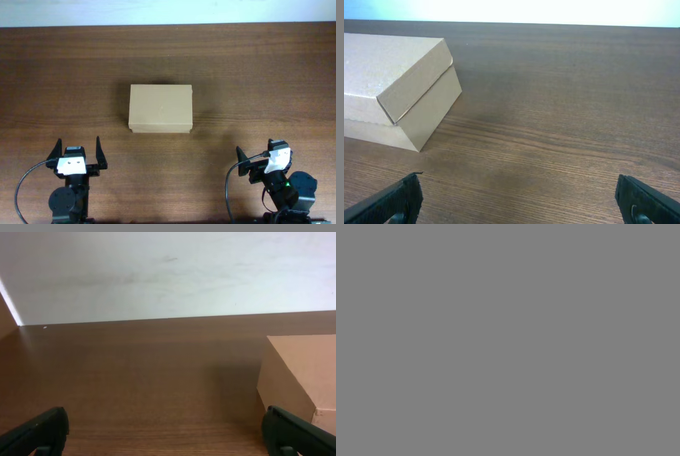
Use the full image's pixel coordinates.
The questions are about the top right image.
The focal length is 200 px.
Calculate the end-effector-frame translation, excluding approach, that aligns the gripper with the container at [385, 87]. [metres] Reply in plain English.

Move 0.144 metres to the left and 0.006 metres up.

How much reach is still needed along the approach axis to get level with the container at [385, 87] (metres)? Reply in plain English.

0.131 metres ahead.

